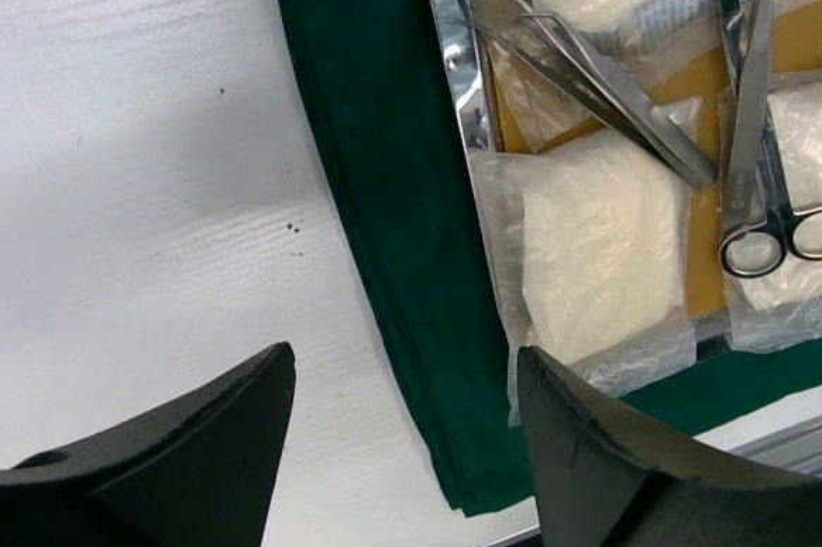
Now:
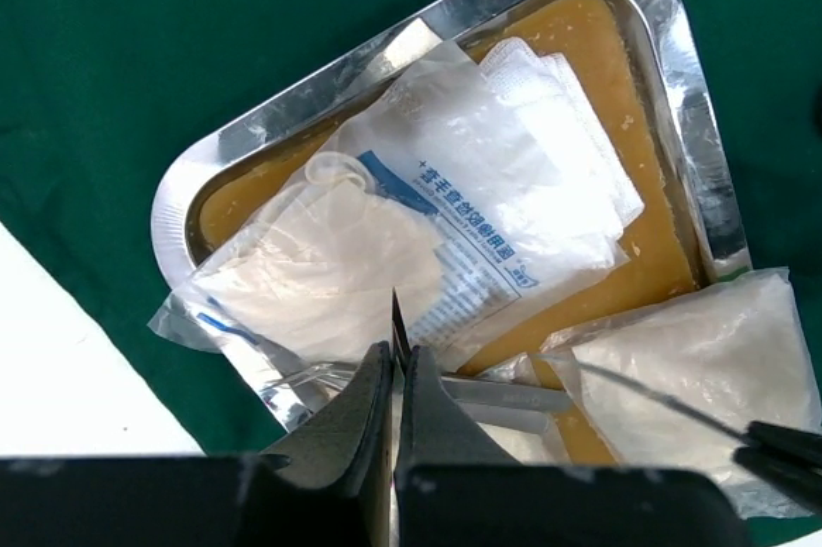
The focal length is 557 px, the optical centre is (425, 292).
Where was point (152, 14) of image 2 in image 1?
out of view
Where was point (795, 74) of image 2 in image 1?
out of view
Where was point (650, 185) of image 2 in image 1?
out of view
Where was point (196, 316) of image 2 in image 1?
out of view
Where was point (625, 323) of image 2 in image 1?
[803, 79]
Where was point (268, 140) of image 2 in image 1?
out of view
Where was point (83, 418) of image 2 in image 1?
[172, 55]
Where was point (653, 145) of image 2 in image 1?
out of view
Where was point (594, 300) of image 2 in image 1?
[780, 48]
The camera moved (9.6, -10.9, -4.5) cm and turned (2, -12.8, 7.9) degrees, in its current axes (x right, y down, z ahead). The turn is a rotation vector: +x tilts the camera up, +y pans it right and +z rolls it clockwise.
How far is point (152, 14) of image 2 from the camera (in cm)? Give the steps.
In image 1: out of view, so can't triangulate
Depth by eye ≈ 16.3 cm
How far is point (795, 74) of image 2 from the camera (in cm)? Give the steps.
In image 1: out of view, so can't triangulate
Depth by eye ≈ 19.3 cm
